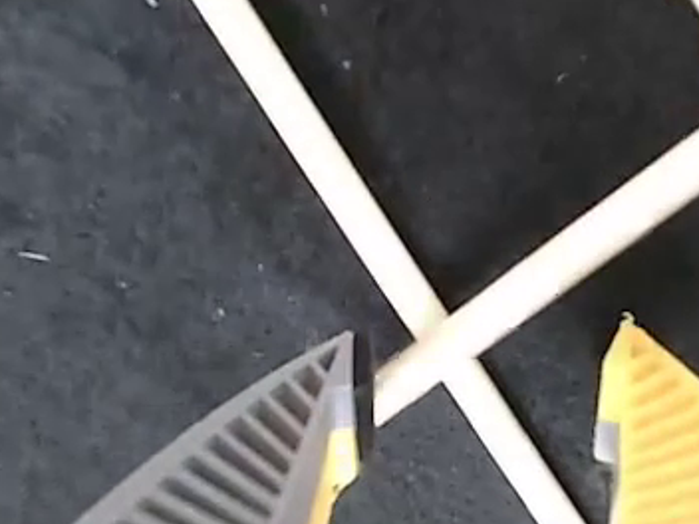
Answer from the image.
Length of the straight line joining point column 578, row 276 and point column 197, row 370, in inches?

approx. 2.3 in

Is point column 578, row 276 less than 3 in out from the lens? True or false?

false

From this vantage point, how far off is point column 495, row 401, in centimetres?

approx. 13.5 cm

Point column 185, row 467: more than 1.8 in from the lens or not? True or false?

true

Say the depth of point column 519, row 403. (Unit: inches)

approx. 5.3 in

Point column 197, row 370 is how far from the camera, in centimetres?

approx. 14.1 cm

